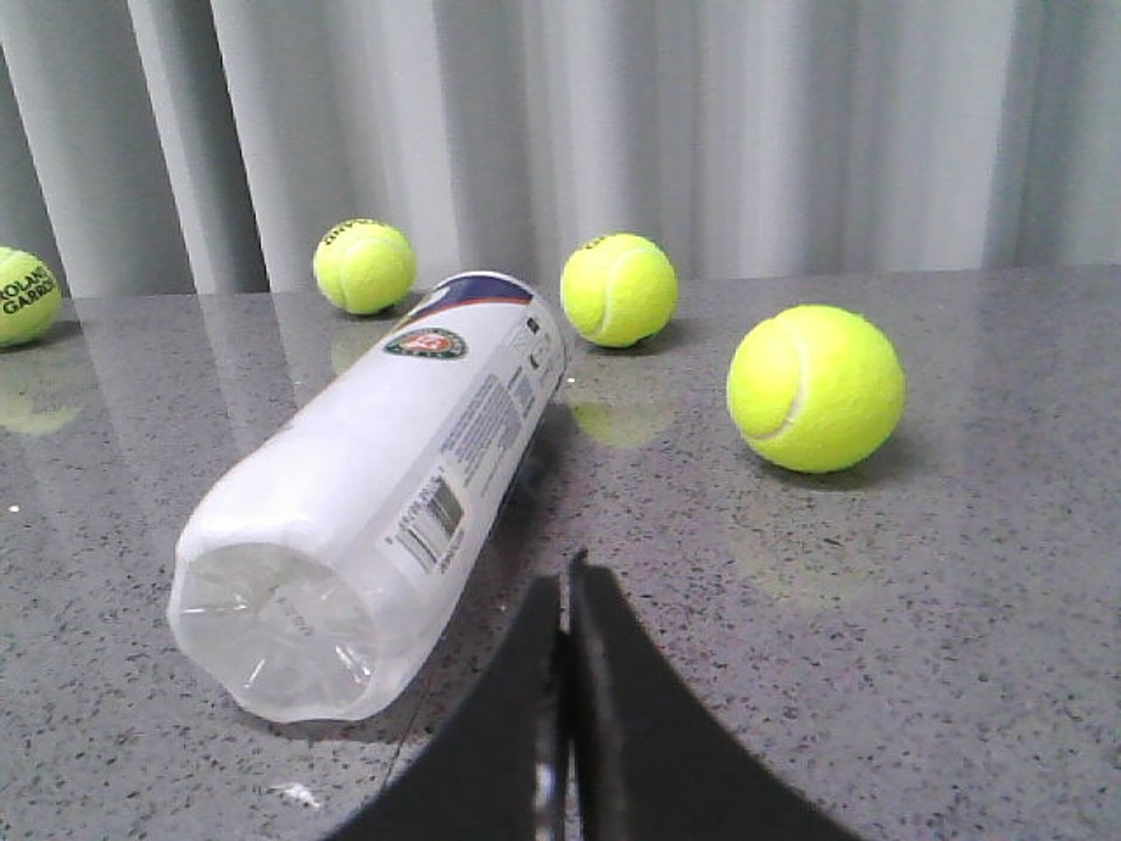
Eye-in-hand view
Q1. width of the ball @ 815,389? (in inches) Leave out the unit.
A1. 2.6

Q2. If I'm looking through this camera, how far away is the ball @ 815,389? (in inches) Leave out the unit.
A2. 12.5

